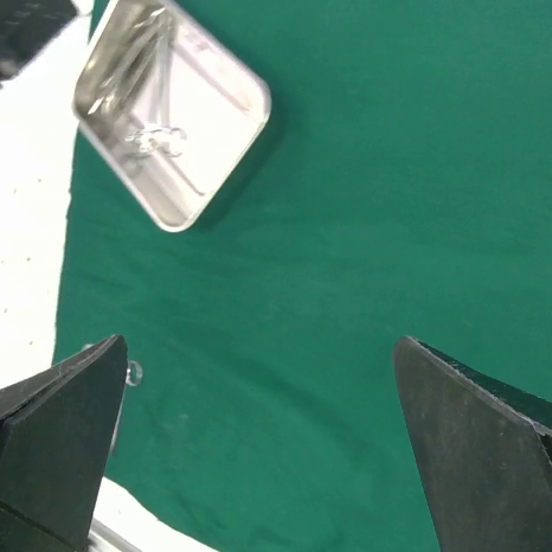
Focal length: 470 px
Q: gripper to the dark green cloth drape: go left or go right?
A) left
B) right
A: B
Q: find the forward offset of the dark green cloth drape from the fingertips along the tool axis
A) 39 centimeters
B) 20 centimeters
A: B
